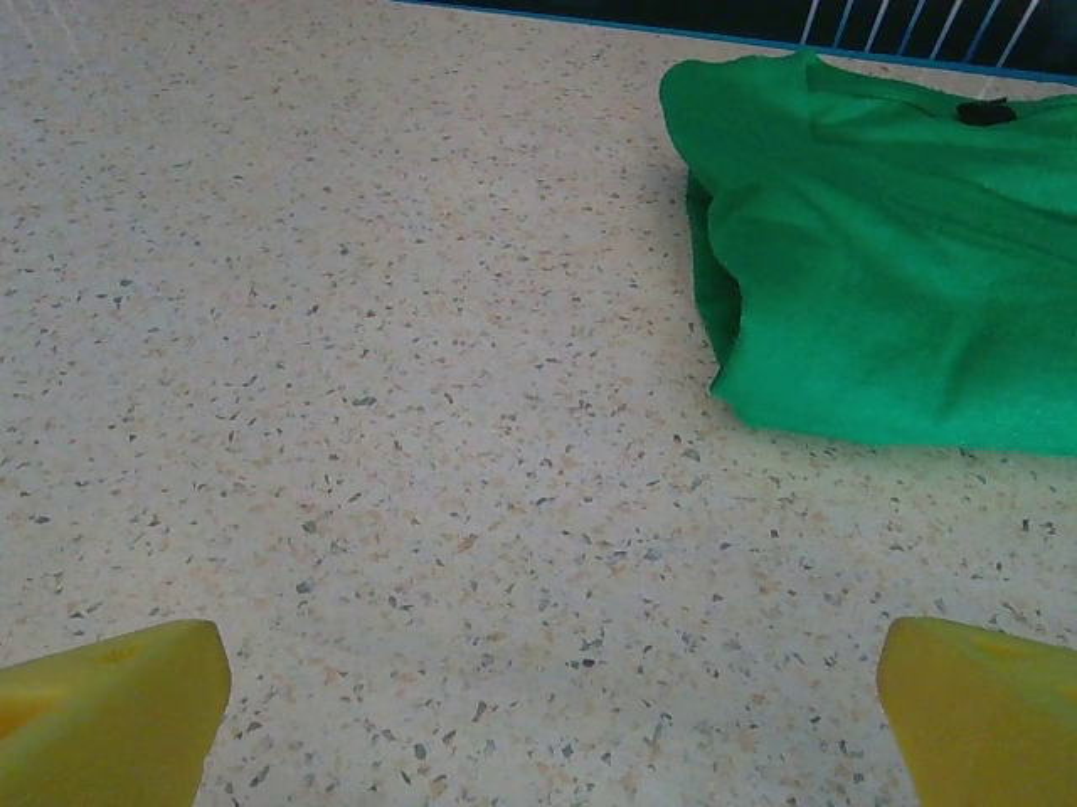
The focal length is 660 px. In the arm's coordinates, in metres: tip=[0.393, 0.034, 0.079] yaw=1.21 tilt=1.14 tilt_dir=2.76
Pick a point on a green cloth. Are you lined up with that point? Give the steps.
Green cloth: at (884, 244)
Going straight down, the gripper lands at: (537, 758)
Gap right in the image: about 0.097 m
Gap up in the image: about 0.121 m
Image right, in the arm's axes = (cos(yaw), sin(yaw)) = (cos(1.21), sin(1.21)) = (0.353, 0.936)
Image up, in the arm's axes = (-sin(yaw), cos(yaw)) = (-0.936, 0.353)
Move = gap right * image right + gap up * image up = 0.097 * (0.353, 0.936) + 0.121 * (-0.936, 0.353) = (-0.079, 0.134) m
Goal = tip + move = (0.393, 0.034) + (-0.079, 0.134) = (0.314, 0.168) m
Length of the move = sqrt((-0.079)^2 + 0.134^2) = 0.156 m
Lined up (within 0.02 m)? 0.156 >= 0.02, so no
